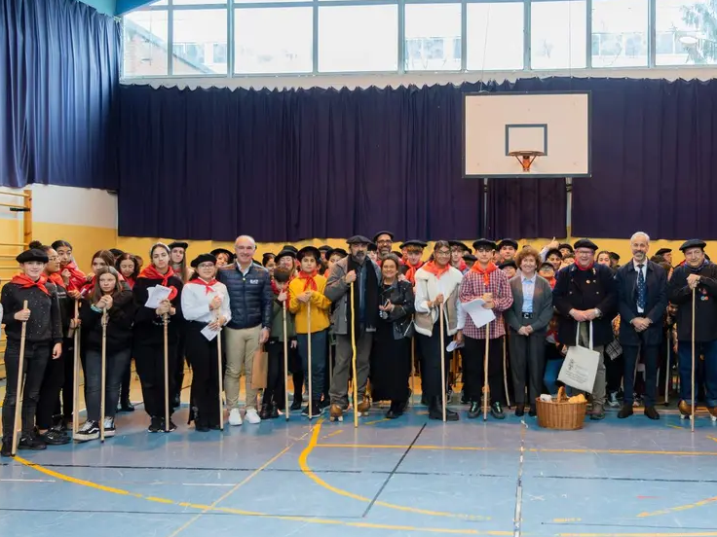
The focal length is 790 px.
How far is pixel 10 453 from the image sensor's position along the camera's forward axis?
19.5ft

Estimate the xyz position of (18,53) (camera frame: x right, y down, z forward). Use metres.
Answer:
(-4.42, -2.79, 10.67)

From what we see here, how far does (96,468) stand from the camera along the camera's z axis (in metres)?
5.53

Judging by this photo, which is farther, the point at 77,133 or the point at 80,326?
the point at 77,133

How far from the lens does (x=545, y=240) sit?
1209 centimetres

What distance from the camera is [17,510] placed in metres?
4.57

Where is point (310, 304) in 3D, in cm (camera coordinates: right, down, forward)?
(-43, 33, 722)

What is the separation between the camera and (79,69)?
40.0 ft

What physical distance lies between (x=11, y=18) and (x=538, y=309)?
783 centimetres

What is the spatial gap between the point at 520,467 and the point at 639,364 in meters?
3.14

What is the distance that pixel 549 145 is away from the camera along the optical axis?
11317 mm

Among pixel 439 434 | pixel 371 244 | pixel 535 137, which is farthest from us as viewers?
pixel 535 137

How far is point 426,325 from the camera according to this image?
23.7 ft

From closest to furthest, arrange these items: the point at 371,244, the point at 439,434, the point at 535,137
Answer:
the point at 439,434 → the point at 371,244 → the point at 535,137

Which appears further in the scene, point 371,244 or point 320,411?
point 371,244

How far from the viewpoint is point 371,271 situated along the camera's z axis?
7.28 metres

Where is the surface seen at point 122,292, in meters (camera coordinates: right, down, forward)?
(-1.93, 0.20, 6.61)

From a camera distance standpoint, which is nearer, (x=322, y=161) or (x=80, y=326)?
(x=80, y=326)

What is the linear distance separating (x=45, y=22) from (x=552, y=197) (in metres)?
7.68

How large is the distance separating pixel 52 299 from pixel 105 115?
761 cm

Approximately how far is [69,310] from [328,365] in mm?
2491

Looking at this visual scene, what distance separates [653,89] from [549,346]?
20.1 feet

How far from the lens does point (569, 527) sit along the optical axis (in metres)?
4.03
